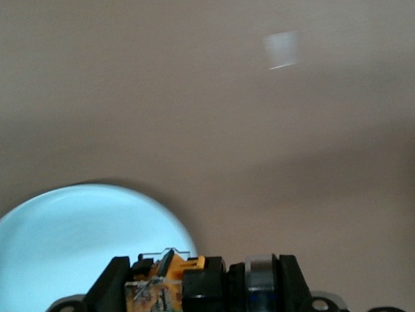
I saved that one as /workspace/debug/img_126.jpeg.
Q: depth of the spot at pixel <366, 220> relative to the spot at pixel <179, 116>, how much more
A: 5.1 cm
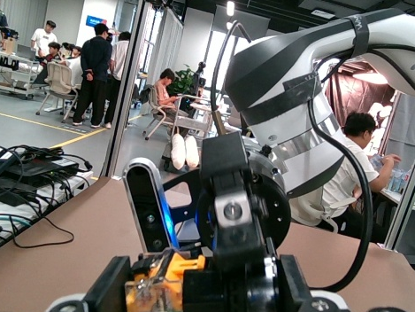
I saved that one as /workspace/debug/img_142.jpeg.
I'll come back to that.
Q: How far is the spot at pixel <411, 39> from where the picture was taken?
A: 38.5 cm
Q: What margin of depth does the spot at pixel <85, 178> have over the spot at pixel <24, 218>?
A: 38.9 cm
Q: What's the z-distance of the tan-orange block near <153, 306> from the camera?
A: 14.3 cm
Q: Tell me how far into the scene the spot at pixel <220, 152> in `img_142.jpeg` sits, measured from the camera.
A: 18.7 cm
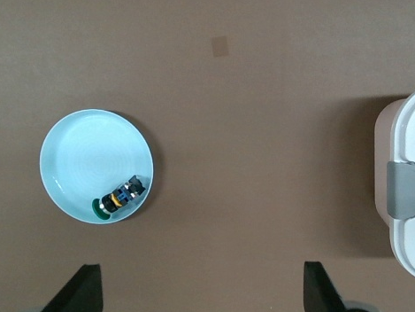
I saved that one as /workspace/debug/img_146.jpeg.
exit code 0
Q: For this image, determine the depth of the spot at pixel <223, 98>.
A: 52.8 cm
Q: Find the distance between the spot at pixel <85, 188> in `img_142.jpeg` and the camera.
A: 129.9 cm
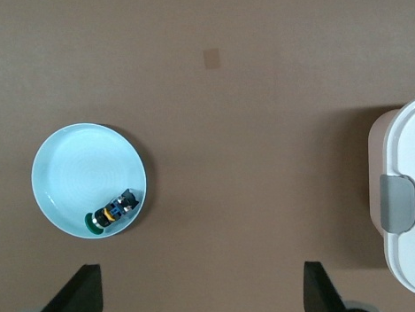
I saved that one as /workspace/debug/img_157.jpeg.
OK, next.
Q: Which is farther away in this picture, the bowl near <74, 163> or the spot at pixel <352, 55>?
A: the bowl near <74, 163>
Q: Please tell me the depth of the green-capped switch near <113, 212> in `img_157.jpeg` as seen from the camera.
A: 53.1 cm
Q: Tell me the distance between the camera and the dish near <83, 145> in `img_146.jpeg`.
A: 56.8 cm
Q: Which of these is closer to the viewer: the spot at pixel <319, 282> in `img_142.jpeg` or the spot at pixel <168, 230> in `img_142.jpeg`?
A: the spot at pixel <168, 230> in `img_142.jpeg`
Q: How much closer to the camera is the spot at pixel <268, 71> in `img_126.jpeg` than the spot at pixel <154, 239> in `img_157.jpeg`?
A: 26.2 cm
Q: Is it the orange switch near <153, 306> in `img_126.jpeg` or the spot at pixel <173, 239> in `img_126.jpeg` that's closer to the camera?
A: the orange switch near <153, 306> in `img_126.jpeg`
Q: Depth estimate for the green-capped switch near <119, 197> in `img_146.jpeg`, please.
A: 53.5 cm
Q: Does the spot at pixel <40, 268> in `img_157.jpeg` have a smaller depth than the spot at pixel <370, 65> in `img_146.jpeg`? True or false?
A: false
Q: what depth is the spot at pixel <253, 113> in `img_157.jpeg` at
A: 52.1 cm
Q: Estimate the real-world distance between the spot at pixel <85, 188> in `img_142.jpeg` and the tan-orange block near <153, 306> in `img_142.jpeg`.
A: 123.5 cm
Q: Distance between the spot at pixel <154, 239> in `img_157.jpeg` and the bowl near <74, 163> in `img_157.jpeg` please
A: 17.9 cm
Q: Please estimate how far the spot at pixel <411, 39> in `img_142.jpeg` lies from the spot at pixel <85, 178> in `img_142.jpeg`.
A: 121.2 cm
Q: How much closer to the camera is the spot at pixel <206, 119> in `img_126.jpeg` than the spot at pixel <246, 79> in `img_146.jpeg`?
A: 20.5 cm
